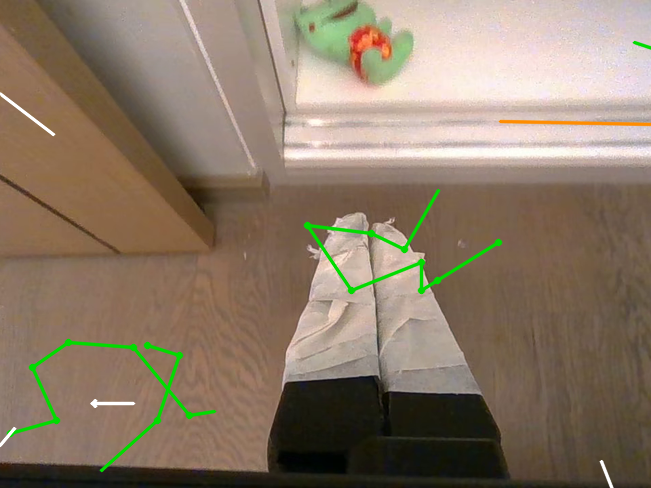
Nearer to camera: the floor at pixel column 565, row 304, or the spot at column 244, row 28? the spot at column 244, row 28
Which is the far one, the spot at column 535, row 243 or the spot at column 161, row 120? the spot at column 535, row 243
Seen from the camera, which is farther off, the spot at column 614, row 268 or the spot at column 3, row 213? the spot at column 614, row 268
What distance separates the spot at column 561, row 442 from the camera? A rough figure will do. about 601 mm
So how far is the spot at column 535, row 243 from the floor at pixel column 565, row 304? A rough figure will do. about 103 mm
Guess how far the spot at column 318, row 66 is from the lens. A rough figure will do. about 734 mm
